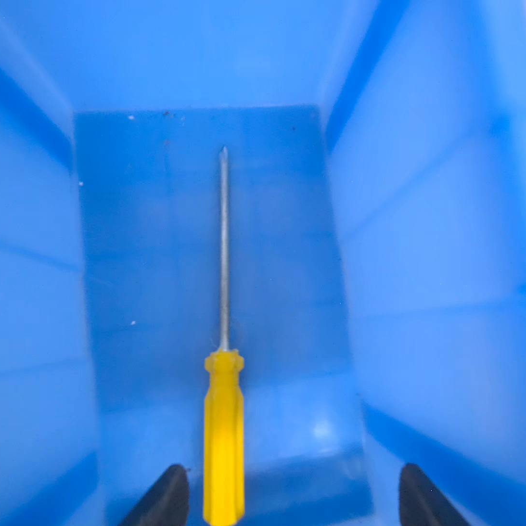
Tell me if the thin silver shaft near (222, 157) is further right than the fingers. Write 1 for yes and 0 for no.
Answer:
0
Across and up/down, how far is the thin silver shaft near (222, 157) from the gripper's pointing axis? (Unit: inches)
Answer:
The gripper should go 1.5 in to the left and 2.8 in up.
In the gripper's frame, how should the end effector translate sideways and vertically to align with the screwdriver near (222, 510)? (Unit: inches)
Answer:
To center the screwdriver near (222, 510) on the tool axis, the gripper moves 1.2 in to the left and 2.0 in down.
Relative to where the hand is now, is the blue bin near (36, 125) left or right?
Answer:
Left for the blue bin near (36, 125).
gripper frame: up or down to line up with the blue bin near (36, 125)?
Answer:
To aim directly at the blue bin near (36, 125), the end effector must shift, in its own frame, up.
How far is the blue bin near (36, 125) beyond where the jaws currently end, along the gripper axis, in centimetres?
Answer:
About 8.4 cm.
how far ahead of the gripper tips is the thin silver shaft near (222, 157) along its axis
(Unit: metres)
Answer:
0.115 m more.
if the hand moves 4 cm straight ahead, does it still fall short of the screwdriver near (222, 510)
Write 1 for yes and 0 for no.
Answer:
0
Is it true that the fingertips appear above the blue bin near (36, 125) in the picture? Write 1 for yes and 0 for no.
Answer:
0.
